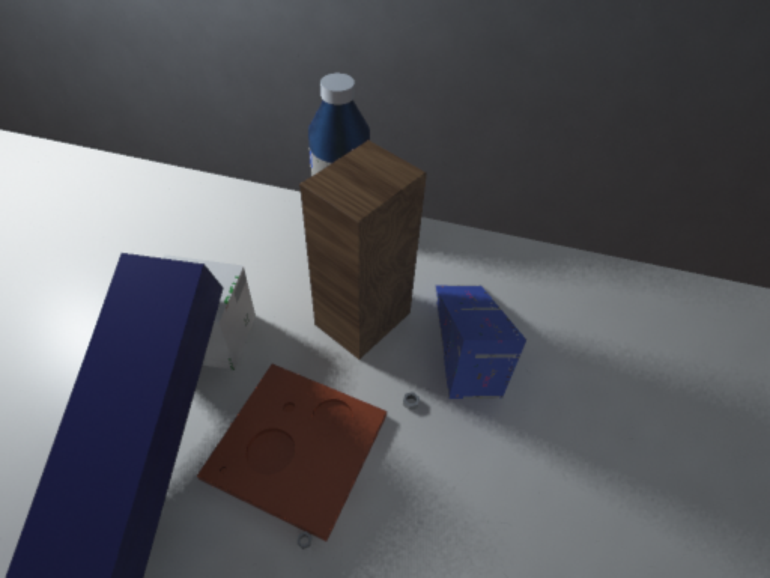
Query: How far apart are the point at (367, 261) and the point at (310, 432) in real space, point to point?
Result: 14.9 cm
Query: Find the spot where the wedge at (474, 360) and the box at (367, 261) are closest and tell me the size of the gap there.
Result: 2.7 cm
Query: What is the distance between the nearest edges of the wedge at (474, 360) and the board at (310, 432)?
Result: 5.6 cm
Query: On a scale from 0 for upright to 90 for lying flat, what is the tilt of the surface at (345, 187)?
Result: 90 deg
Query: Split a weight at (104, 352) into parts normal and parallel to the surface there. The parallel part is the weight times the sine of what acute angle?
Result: 19 deg
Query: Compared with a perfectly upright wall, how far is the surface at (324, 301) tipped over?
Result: 0 deg
